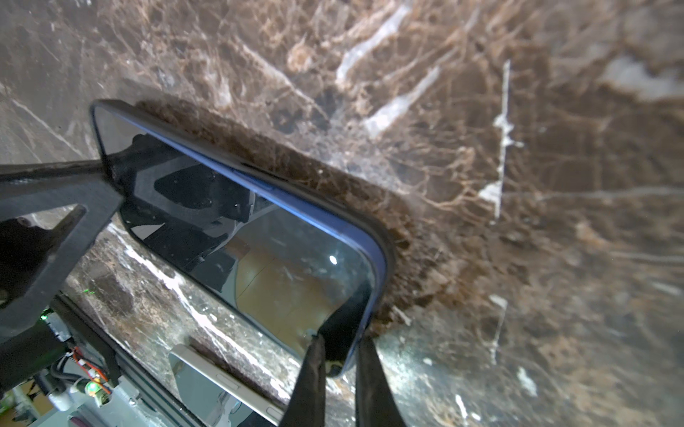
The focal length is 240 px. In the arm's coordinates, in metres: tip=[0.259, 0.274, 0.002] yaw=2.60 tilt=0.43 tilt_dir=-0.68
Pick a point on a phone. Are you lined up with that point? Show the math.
Phone: at (241, 237)
Spot straight below the gripper: (339, 348)
Gap right in the image ≈ -0.043 m
Gap up in the image ≈ 0.037 m
Image right, in the arm's axes = (cos(yaw), sin(yaw)) = (cos(2.60), sin(2.60)) = (-0.857, 0.516)
Image up, in the arm's axes = (-sin(yaw), cos(yaw)) = (-0.516, -0.857)
Move = gap right × image right + gap up × image up = -0.043 × (-0.857, 0.516) + 0.037 × (-0.516, -0.857) = (0.018, -0.054) m
New position = tip + move = (0.259, 0.274) + (0.018, -0.054) = (0.277, 0.220) m
Length of the move = √(0.018² + (-0.054)²) = 0.057 m
Lined up (within 0.02 m)? 0.057 ≥ 0.02, so no
